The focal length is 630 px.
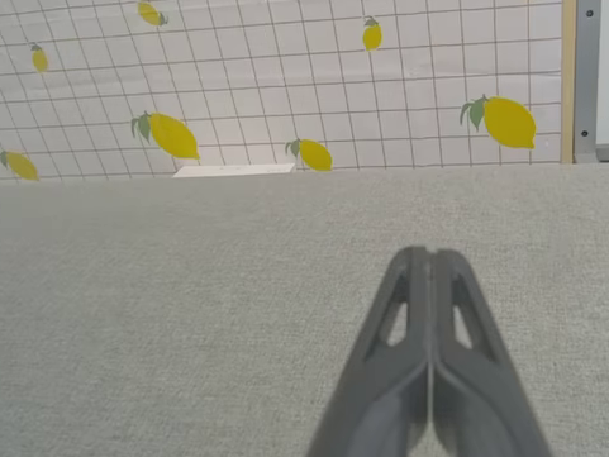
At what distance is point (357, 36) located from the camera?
0.951m

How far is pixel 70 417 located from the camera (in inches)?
12.98

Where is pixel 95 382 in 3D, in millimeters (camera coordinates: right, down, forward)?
(-105, 79, 346)

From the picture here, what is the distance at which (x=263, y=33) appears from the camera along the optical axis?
3.272 feet

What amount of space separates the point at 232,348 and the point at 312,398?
0.204ft

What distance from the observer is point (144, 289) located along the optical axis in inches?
16.24

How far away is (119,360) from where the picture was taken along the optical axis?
0.357m

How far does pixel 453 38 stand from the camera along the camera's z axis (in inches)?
35.60

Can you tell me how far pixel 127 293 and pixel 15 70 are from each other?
91.7 centimetres

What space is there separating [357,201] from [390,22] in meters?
0.552

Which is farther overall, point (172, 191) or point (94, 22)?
point (94, 22)

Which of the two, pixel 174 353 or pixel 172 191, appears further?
pixel 172 191

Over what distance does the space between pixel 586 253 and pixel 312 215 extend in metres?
0.194

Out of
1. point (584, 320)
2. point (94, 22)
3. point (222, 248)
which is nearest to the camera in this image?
point (584, 320)

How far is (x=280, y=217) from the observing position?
463 mm

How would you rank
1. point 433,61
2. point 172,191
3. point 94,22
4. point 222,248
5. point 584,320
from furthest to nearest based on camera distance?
point 94,22, point 433,61, point 172,191, point 222,248, point 584,320

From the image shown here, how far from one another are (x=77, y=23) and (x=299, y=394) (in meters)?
0.962

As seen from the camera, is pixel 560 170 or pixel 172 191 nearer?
pixel 560 170

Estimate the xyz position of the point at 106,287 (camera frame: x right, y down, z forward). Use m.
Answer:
(-0.123, 0.038, 0.426)

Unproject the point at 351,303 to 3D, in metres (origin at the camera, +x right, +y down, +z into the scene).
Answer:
(0.028, 0.042, 0.354)

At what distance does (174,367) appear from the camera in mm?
341

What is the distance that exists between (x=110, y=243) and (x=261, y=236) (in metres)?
0.114

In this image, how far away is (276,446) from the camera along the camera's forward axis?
0.283m
